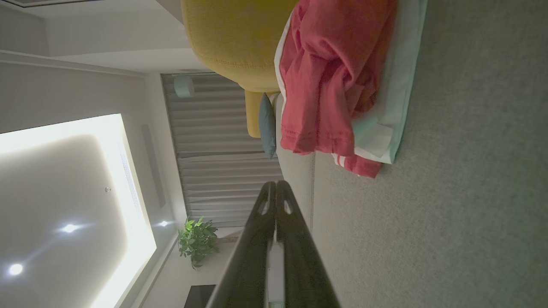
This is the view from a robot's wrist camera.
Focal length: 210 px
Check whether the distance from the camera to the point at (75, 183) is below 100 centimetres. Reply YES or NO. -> NO
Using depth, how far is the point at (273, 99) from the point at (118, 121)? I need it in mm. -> Roughly 2312 millimetres in a straight line.
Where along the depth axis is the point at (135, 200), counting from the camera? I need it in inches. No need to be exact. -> I'd say 124 inches.
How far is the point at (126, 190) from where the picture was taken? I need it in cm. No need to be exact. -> 297 centimetres.
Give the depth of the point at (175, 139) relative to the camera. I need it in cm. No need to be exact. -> Maybe 390 centimetres.
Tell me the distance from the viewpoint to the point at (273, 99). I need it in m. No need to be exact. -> It's about 1.90 metres away.
